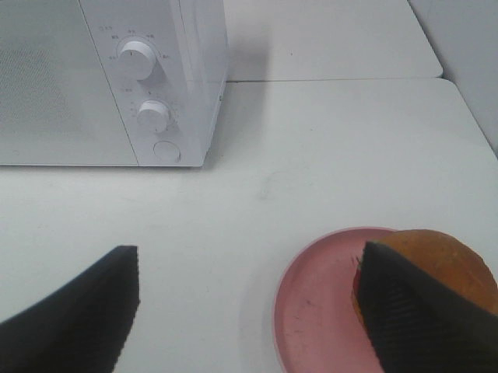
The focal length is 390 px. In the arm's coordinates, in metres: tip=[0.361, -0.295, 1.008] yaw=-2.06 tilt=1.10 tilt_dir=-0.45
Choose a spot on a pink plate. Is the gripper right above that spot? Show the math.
Pink plate: at (320, 337)
Going straight down, the gripper lands: below the image
Error right in the image ≈ 0.056 m
Error up in the image ≈ 0.076 m
Image right, in the arm's axes = (cos(yaw), sin(yaw)) = (cos(-2.06), sin(-2.06)) = (-0.470, -0.883)
Image up, in the arm's axes = (-sin(yaw), cos(yaw)) = (0.883, -0.470)
Move = error right × image right + error up × image up = 0.056 × (-0.470, -0.883) + 0.076 × (0.883, -0.470) = (0.041, -0.085) m
New position = tip + move = (0.361, -0.295) + (0.041, -0.085) = (0.402, -0.380) m
Distance to move = √(0.041² + (-0.085)²) = 0.094 m
Lined up (within 0.02 m)? 0.094 ≥ 0.02, so no
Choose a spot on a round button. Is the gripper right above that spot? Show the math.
Round button: at (137, 60)
Going straight down, the gripper lands: below the image
Error right in the image ≈ -0.121 m
Error up in the image ≈ 0.307 m
Image right, in the arm's axes = (cos(yaw), sin(yaw)) = (cos(-2.06), sin(-2.06)) = (-0.470, -0.883)
Image up, in the arm's axes = (-sin(yaw), cos(yaw)) = (0.883, -0.470)
Move = error right × image right + error up × image up = -0.121 × (-0.470, -0.883) + 0.307 × (0.883, -0.470) = (0.328, -0.037) m
New position = tip + move = (0.361, -0.295) + (0.328, -0.037) = (0.689, -0.332) m
Distance to move = √(0.328² + (-0.037)²) = 0.330 m
Lined up (within 0.02 m)? 0.330 ≥ 0.02, so no
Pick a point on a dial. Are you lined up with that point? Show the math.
Dial: at (154, 114)
Going straight down, the gripper lands: below the image
Error right in the image ≈ -0.120 m
Error up in the image ≈ 0.303 m
Image right, in the arm's axes = (cos(yaw), sin(yaw)) = (cos(-2.06), sin(-2.06)) = (-0.470, -0.883)
Image up, in the arm's axes = (-sin(yaw), cos(yaw)) = (0.883, -0.470)
Move = error right × image right + error up × image up = -0.120 × (-0.470, -0.883) + 0.303 × (0.883, -0.470) = (0.324, -0.036) m
New position = tip + move = (0.361, -0.295) + (0.324, -0.036) = (0.685, -0.331) m
Distance to move = √(0.324² + (-0.036)²) = 0.326 m
Lined up (within 0.02 m)? 0.326 ≥ 0.02, so no
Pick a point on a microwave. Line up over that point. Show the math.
Microwave: at (111, 81)
Going straight down, the gripper lands: below the image
Error right in the image ≈ -0.166 m
Error up in the image ≈ 0.326 m
Image right, in the arm's axes = (cos(yaw), sin(yaw)) = (cos(-2.06), sin(-2.06)) = (-0.470, -0.883)
Image up, in the arm's axes = (-sin(yaw), cos(yaw)) = (0.883, -0.470)
Move = error right × image right + error up × image up = -0.166 × (-0.470, -0.883) + 0.326 × (0.883, -0.470) = (0.366, -0.007) m
New position = tip + move = (0.361, -0.295) + (0.366, -0.007) = (0.727, -0.302) m
Distance to move = √(0.366² + (-0.007)²) = 0.366 m
Lined up to begin with (within 0.02 m)? 0.366 ≥ 0.02, so no
